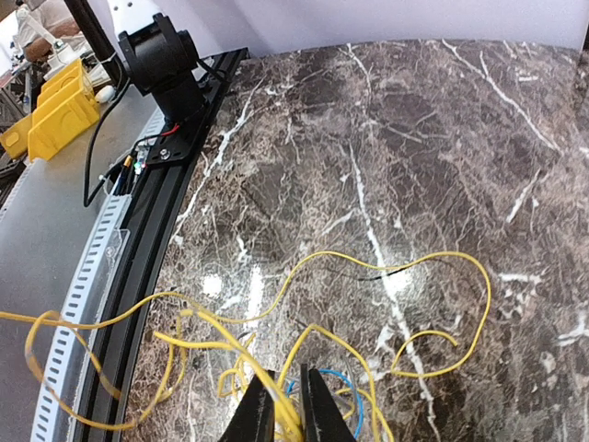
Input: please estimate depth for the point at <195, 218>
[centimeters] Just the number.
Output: 31.2
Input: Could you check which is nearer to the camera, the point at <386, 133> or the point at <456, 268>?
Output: point at <456, 268>
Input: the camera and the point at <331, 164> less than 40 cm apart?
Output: Yes
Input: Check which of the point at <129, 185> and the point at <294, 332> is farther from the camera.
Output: point at <129, 185>
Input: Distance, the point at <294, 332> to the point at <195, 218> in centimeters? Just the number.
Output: 15.8
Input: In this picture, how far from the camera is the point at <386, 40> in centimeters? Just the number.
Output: 49.3
